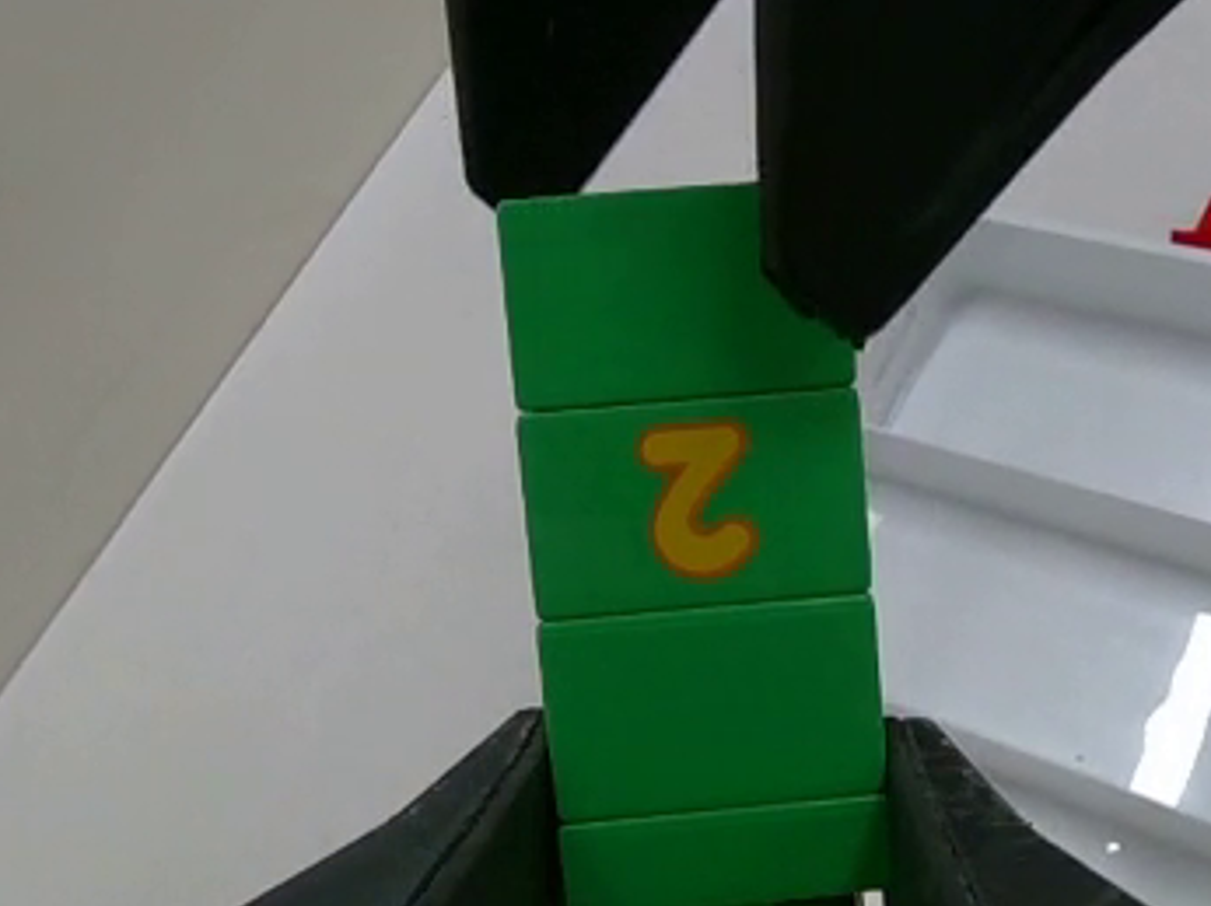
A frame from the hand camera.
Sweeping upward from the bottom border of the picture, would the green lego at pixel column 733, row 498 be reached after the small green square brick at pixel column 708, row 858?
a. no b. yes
b
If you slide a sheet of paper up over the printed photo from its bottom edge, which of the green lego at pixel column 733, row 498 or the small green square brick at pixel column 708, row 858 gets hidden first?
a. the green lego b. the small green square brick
b
